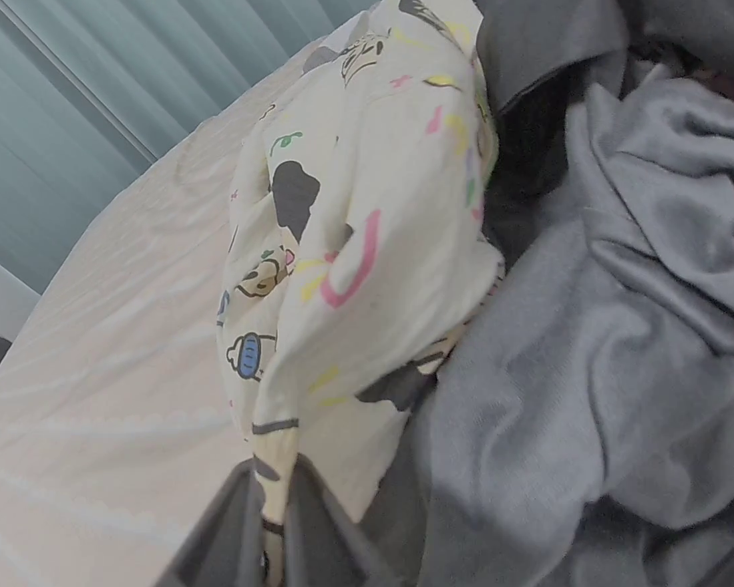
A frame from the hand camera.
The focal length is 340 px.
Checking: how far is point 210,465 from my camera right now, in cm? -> Around 17.0 centimeters.
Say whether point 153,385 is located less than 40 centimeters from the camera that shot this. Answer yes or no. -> Yes.
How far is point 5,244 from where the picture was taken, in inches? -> Around 57.0 inches.
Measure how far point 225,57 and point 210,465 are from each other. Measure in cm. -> Around 141.5 centimeters.
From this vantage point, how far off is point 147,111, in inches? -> Around 45.1 inches.
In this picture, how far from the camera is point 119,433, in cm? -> Around 21.7 centimeters.
